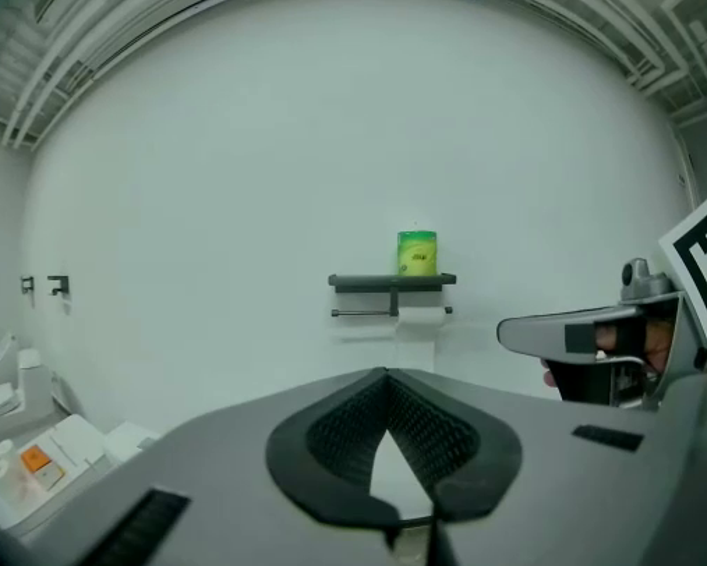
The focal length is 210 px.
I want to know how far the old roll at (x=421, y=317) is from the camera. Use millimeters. 449
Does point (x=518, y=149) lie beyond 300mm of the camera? yes
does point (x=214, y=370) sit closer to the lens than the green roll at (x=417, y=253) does no
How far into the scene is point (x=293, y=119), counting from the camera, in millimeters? 534
